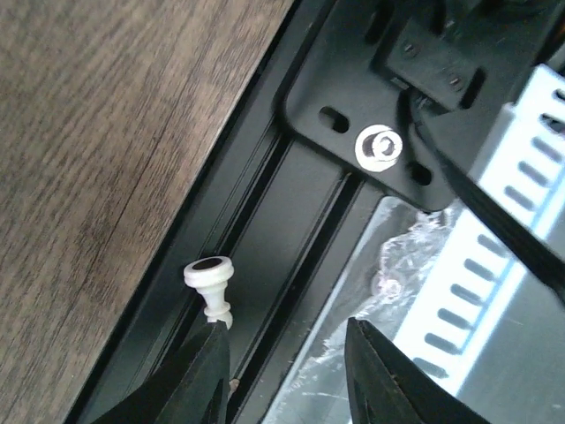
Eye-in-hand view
Q1. Measure how far the point at (128, 76) and the point at (145, 317) are from each other. Use cm.
A1. It comes to 7.9 cm.

Q2. Report the depth value at the point at (124, 116). Use cm.
A2. I'd estimate 11.0 cm.

Q3. Distance of the point at (535, 230) from the lens (cm)?
A3. 13.9 cm, roughly.

Q4. I want to know how far the point at (128, 76) is from the camera. Use cm.
A4. Somewhere near 10.9 cm.

Q5. How far is the point at (121, 294) located from the point at (124, 116) (cm)?
A5. Approximately 5.9 cm.

Q6. If I'm looking through this camera, how far away is the point at (121, 294) (cm)?
A6. The point at (121, 294) sits about 11.6 cm away.

Q7. How far away from the viewer does the point at (145, 317) sit (cm)?
A7. 11.6 cm from the camera.

